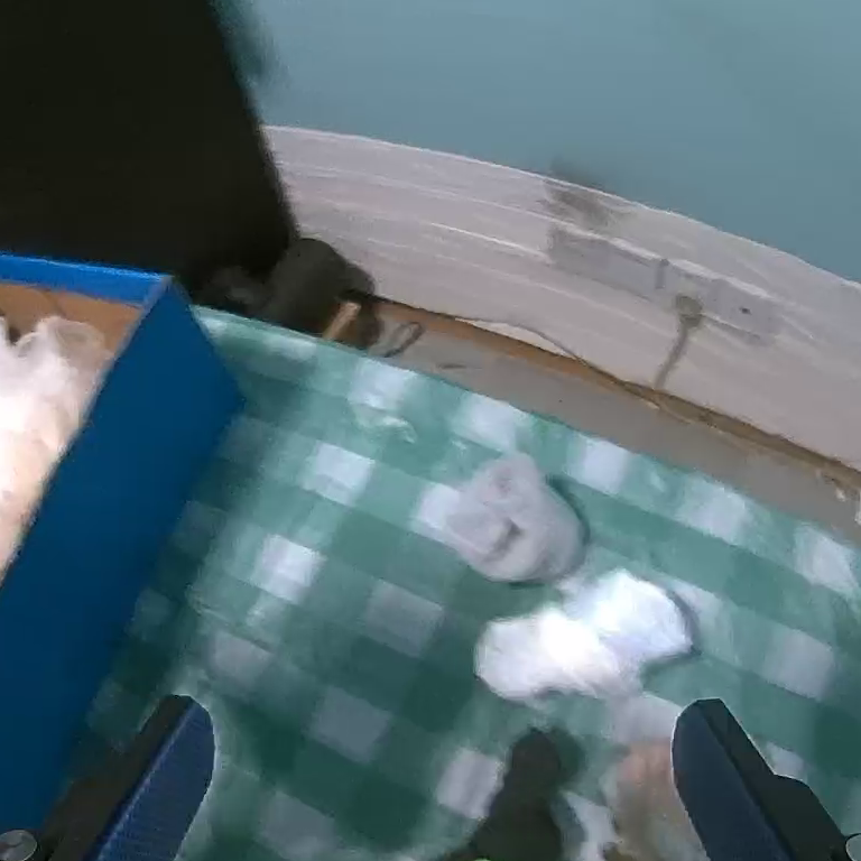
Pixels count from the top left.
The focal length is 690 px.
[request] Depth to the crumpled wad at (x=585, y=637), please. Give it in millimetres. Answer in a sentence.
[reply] It's 287 mm away.
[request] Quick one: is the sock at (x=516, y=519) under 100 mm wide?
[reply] yes
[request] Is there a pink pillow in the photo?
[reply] No, there is not.
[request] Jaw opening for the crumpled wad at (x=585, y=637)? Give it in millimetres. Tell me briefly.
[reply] Roughly 48 mm.
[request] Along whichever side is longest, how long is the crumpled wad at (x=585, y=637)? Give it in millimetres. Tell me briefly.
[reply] 94 mm or so.
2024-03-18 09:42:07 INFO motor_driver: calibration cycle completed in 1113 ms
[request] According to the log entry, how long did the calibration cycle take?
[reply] The calibration cycle took 1113 ms.
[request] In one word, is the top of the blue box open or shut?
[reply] Open
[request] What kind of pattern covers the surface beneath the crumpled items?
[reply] The surface has a green and white checked pattern.
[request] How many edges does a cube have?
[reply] A cube has twelve edges.
